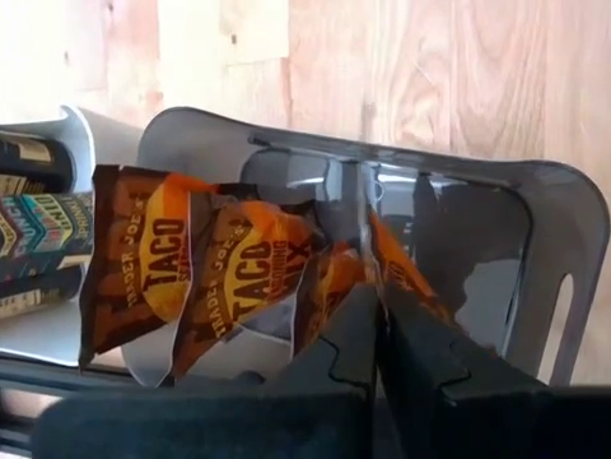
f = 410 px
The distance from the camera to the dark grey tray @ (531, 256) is 213 mm.
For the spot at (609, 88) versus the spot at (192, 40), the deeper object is the spot at (192, 40).
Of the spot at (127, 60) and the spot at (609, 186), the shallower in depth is the spot at (609, 186).
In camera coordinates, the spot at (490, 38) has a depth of 212 mm.
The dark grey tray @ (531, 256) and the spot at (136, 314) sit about 200 mm from each other.
